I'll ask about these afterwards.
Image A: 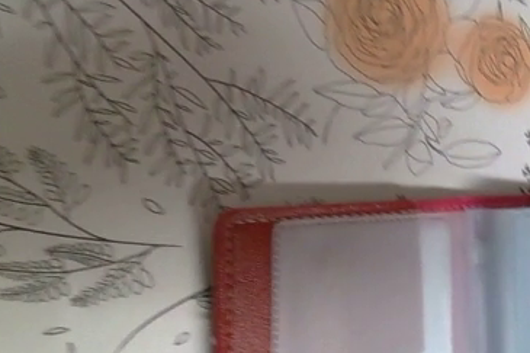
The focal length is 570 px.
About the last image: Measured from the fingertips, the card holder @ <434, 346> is 9.1 centimetres away.
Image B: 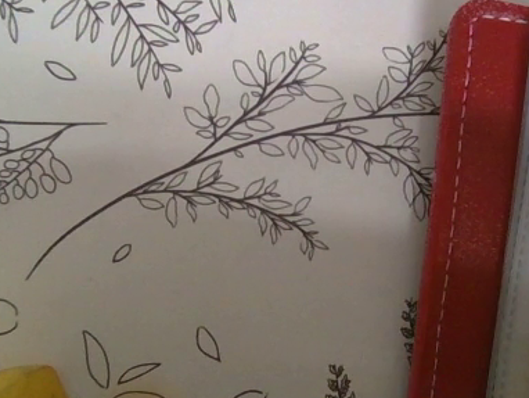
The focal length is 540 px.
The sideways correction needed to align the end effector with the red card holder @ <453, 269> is 2.3 centimetres to the right.
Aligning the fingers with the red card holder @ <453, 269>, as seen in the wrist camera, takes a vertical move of 1.7 centimetres up.
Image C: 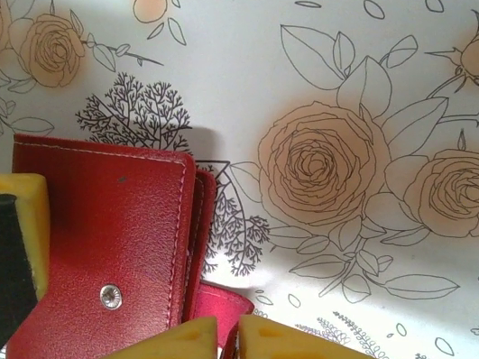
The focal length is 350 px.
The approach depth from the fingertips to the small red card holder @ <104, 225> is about 3.4 centimetres.
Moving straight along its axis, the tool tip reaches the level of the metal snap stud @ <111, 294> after 2.6 centimetres.
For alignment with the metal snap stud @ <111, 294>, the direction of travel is left.
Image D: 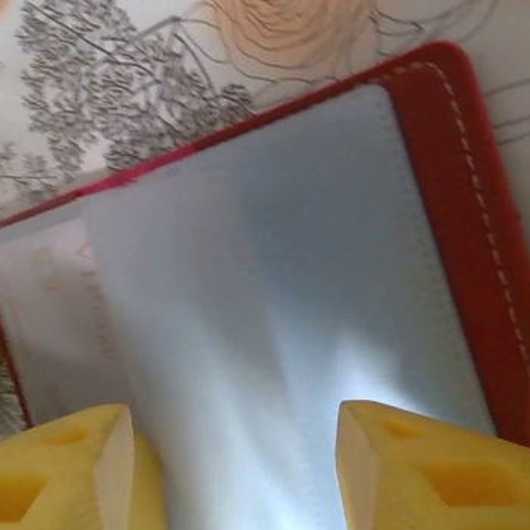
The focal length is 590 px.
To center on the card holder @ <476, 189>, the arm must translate right.
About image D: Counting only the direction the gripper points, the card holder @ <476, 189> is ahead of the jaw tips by 1.5 centimetres.
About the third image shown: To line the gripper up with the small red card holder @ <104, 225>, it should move 4.1 centimetres to the left and 1.3 centimetres up.
